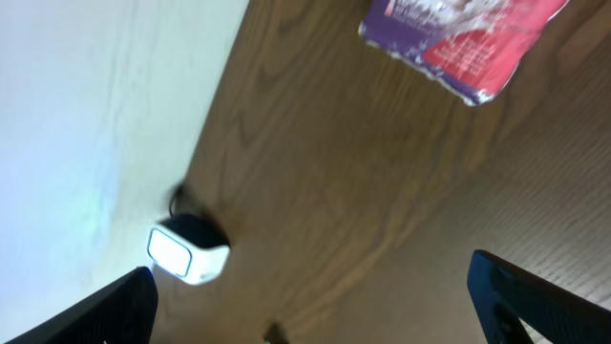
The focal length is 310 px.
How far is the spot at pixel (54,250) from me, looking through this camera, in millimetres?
489mm, roughly.
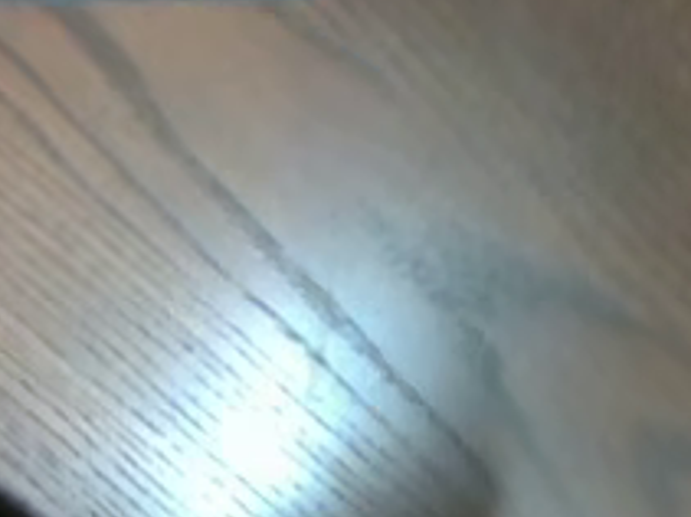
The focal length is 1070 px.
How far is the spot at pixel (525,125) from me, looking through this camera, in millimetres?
355mm, roughly.
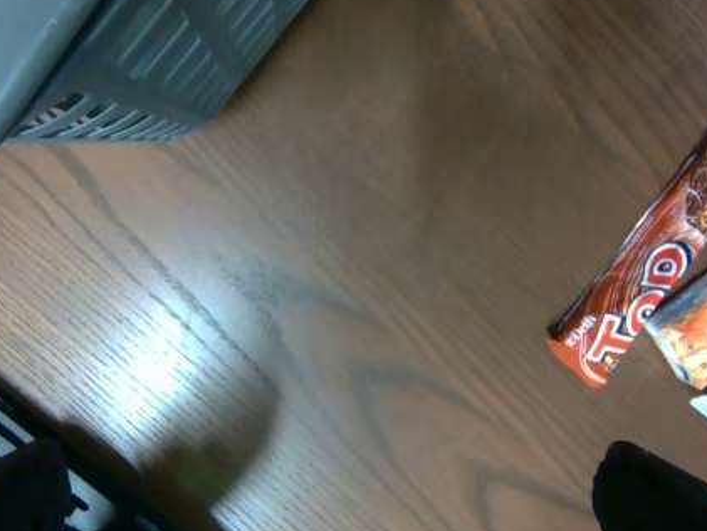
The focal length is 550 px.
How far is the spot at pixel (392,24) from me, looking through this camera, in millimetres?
350mm, roughly.
